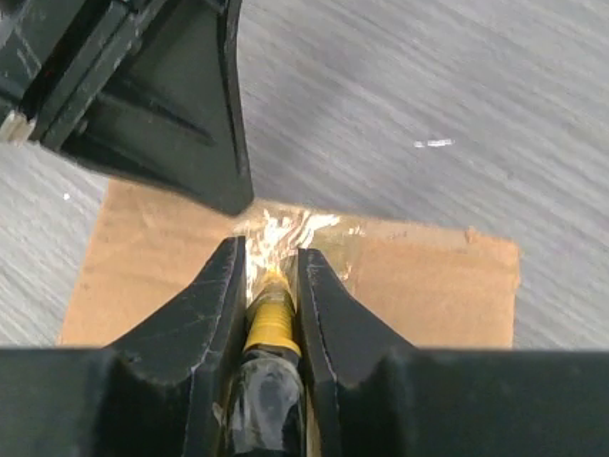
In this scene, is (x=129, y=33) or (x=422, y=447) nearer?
(x=422, y=447)

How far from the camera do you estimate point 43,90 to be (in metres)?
0.143

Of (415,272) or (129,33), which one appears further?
(415,272)

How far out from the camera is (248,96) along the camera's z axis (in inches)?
13.58

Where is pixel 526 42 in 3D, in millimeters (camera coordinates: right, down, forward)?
(141, -118, 351)

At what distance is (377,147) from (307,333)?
25.5 cm

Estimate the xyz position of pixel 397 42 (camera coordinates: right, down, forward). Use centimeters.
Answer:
(5.9, -11.9, 35.4)

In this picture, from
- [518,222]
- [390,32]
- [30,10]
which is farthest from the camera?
[390,32]

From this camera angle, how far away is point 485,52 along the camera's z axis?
13.77 inches

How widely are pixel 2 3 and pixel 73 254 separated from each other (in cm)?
20.5

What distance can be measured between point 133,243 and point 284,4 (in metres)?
0.217

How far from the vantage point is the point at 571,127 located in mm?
333

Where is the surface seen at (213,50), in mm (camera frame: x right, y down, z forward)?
(-27, -53, 162)

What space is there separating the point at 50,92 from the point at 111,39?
22 millimetres

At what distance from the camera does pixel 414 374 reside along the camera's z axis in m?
0.035

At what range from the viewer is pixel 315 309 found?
3.91 inches

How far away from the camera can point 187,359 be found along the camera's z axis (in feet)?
0.250

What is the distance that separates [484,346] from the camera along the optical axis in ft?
0.657

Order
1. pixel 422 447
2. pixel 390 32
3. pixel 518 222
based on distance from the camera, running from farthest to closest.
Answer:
1. pixel 390 32
2. pixel 518 222
3. pixel 422 447

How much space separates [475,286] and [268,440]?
0.465 ft

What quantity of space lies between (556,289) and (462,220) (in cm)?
6.0

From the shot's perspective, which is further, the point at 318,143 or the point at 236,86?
the point at 318,143

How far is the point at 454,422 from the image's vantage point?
0.107 ft
